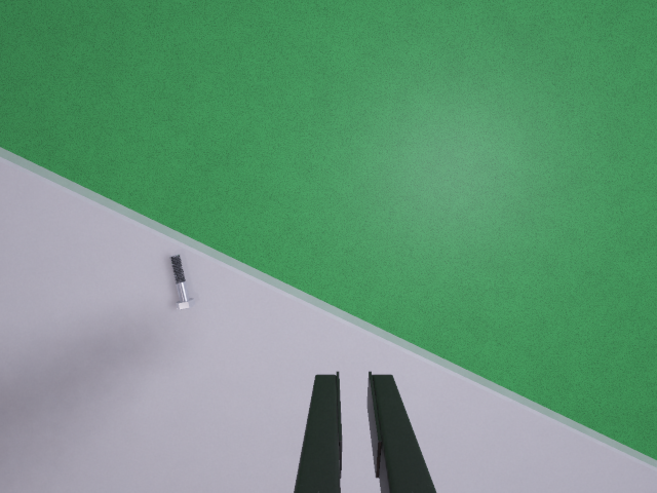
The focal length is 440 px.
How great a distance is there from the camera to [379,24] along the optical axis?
1.001 m

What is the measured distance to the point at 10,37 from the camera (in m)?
0.927

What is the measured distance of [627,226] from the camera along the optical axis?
1.127m

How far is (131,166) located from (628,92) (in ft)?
3.929

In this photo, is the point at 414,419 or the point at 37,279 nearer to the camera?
the point at 37,279

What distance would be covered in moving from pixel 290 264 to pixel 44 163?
1.908ft

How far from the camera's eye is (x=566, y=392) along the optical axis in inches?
46.06

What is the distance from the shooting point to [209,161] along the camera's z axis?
100.1cm

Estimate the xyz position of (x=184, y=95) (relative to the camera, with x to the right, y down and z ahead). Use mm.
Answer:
(-320, -336, 977)

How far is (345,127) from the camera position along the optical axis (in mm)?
1023

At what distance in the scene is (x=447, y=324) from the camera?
1.110 meters

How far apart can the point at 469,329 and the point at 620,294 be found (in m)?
0.414

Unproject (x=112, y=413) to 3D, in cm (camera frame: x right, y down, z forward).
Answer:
(-13.0, 10.0, 26.5)

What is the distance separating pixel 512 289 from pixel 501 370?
0.215 m

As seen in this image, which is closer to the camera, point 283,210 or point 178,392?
point 178,392

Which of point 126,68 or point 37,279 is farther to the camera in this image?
point 126,68

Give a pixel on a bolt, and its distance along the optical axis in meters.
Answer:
(181, 285), 0.252 meters

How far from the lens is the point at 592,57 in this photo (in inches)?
41.80
